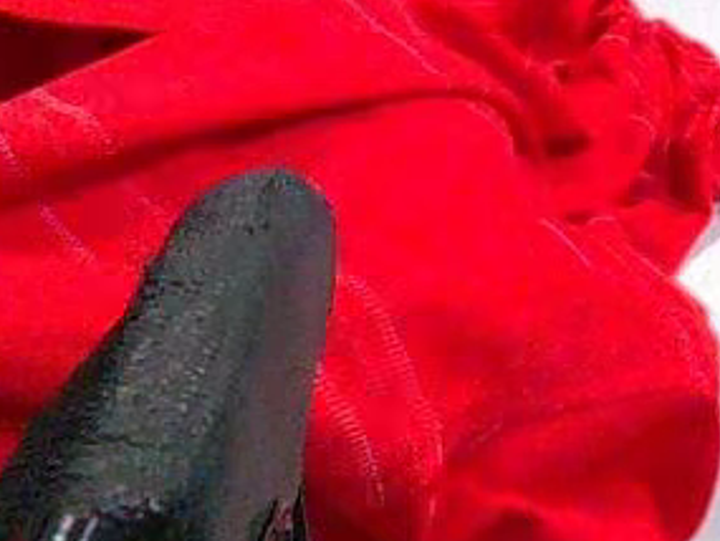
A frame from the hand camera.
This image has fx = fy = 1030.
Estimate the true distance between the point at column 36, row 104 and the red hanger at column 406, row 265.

No red hanger in view, so I can't say.

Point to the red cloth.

column 147, row 208

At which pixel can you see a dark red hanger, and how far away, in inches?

I can't see the dark red hanger here.

